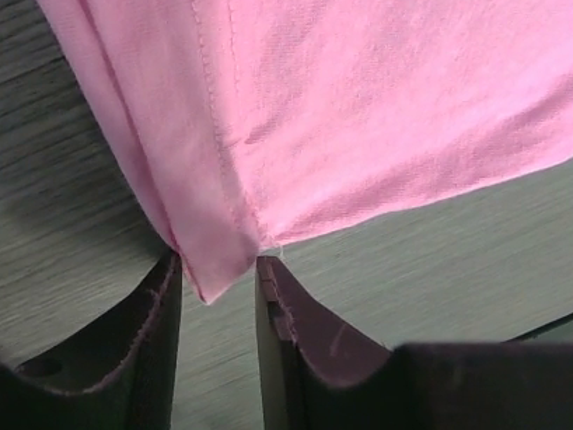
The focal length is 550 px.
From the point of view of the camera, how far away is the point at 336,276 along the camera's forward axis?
0.646 ft

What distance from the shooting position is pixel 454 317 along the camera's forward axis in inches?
11.34

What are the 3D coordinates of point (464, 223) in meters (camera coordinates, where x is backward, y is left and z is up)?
(-0.203, -0.063, -0.003)

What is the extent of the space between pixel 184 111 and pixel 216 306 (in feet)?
0.299

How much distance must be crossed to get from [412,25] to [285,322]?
64mm

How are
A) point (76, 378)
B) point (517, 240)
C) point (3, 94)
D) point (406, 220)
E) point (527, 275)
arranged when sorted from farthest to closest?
point (527, 275) > point (517, 240) > point (406, 220) > point (3, 94) > point (76, 378)

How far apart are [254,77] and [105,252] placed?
61 millimetres

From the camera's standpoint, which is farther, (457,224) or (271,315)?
(457,224)

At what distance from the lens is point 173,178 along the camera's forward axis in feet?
0.387

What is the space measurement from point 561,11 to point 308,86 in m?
0.060

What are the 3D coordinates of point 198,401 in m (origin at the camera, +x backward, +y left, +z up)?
(-0.248, 0.040, -0.084)

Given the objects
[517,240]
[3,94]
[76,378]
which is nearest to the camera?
[76,378]

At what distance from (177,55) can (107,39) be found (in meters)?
0.013

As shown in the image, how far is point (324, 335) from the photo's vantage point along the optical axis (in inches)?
3.51

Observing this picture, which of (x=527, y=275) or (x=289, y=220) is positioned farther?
(x=527, y=275)

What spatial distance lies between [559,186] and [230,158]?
5.57 inches

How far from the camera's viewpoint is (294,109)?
11.7 centimetres

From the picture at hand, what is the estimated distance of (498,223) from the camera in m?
0.214

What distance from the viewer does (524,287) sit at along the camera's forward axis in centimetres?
29.3

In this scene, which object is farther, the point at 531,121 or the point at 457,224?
the point at 457,224

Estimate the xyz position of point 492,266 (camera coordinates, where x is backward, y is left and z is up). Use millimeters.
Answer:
(-250, -89, -22)

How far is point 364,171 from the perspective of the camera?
146 mm

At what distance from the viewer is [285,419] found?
88 millimetres
